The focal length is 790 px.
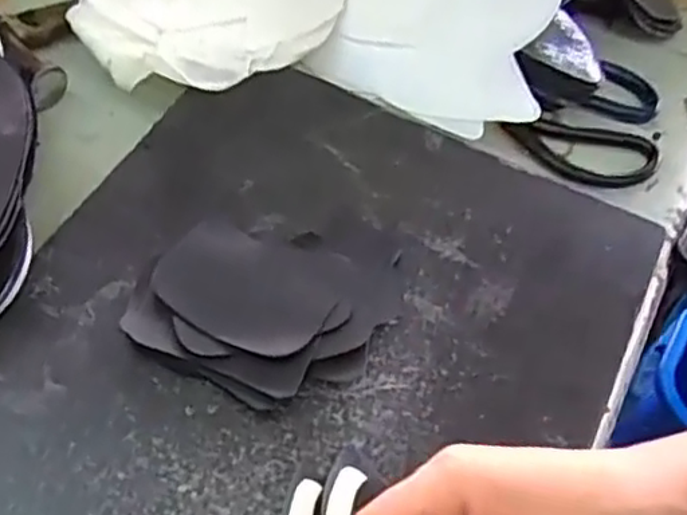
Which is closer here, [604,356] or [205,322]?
[205,322]

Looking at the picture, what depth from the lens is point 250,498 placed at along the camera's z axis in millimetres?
348

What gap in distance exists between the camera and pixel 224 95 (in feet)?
1.633

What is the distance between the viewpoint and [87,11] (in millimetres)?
515

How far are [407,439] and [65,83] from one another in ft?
1.042

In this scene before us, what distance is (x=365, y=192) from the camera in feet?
1.522

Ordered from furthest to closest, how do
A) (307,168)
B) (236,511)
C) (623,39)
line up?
(623,39) → (307,168) → (236,511)

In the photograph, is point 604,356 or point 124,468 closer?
point 124,468

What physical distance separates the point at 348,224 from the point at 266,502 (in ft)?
0.550

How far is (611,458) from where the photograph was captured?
28.9 cm

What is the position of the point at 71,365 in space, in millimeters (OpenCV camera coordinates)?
(-134, 53, 373)

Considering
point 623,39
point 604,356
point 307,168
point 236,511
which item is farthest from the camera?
point 623,39

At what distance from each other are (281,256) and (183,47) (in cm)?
17.5

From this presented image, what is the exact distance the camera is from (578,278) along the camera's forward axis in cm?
45.7

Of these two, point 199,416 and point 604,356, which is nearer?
point 199,416

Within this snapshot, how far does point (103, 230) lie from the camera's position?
0.423 metres

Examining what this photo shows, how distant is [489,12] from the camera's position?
1.831 ft

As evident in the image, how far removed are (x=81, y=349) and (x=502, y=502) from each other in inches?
8.52

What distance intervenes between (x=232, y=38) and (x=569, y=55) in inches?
8.76

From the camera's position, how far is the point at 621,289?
0.455 meters

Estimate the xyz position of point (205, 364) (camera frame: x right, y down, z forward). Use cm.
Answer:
(-6.7, 5.2, 37.6)

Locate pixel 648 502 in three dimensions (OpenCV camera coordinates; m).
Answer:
(0.104, 0.084, 0.274)

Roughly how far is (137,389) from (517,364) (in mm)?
195
